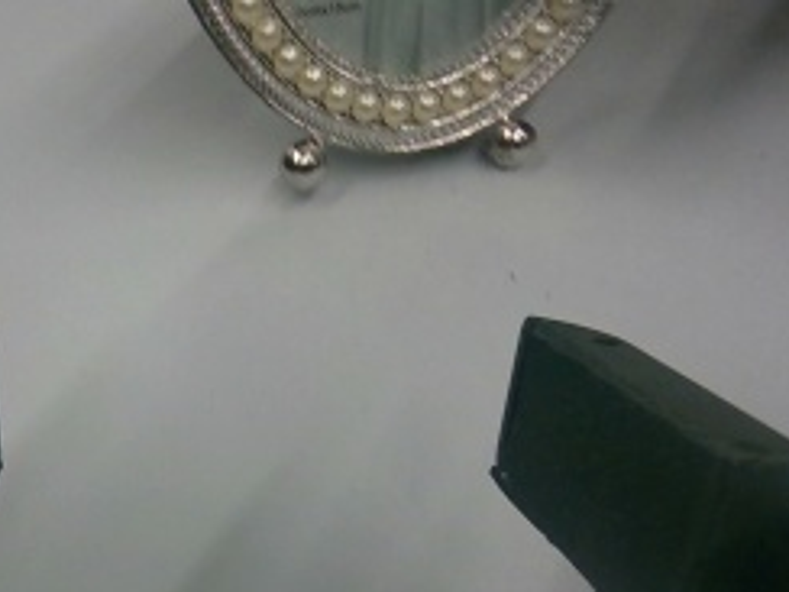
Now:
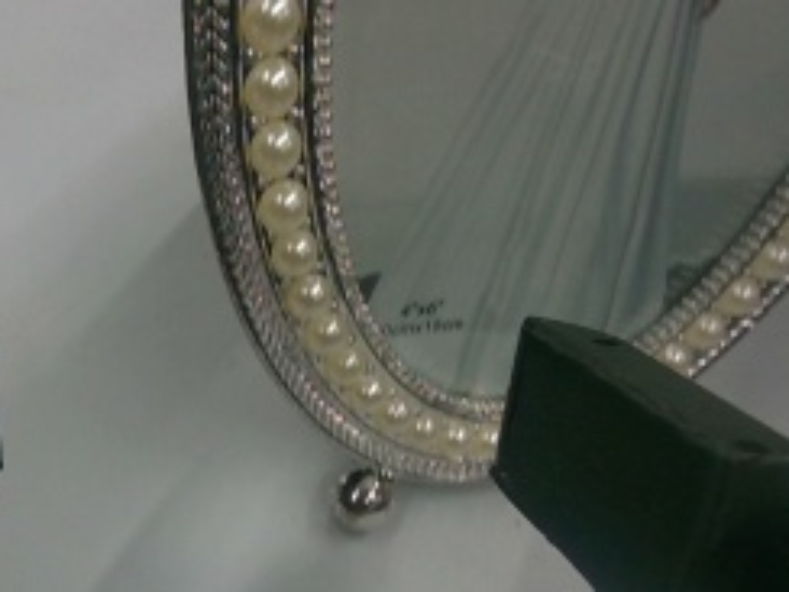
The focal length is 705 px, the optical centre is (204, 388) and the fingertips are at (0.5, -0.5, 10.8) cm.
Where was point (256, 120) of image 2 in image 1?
out of view
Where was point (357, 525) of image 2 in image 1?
[302, 183]
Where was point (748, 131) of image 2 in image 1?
out of view
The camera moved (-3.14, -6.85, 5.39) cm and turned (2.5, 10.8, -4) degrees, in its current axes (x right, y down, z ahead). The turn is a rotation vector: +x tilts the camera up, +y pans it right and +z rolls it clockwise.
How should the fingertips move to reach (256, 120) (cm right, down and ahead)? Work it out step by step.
Same point in image 1: out of view, so can't triangulate
Estimated depth ~ 9.0 cm
Right of the camera = (x - centre x) * depth / focal length = (256 - 204) * 9.0 / 705 = 0.7 cm
Down from the camera = (y - centre y) * depth / focal length = (120 - 388) * 9.0 / 705 = -3.4 cm
Offset = (right, down, depth) - fingertips = (0.7, -3.4, 9.0) - (0.5, -0.5, 10.8) = (0.2, -2.9, -1.8) cm
Is that point where the fingertips would close? no
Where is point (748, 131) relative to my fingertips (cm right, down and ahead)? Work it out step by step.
Same point in image 1: out of view, so can't triangulate
Estimated depth ~ 12.7 cm
Right of the camera = (x - centre x) * depth / focal length = (748 - 204) * 12.7 / 705 = 9.8 cm
Down from the camera = (y - centre y) * depth / focal length = (131 - 388) * 12.7 / 705 = -4.6 cm
Offset = (right, down, depth) - fingertips = (9.8, -4.6, 12.7) - (0.5, -0.5, 10.8) = (9.3, -4.1, 1.9) cm
Is that point where the fingertips would close? no
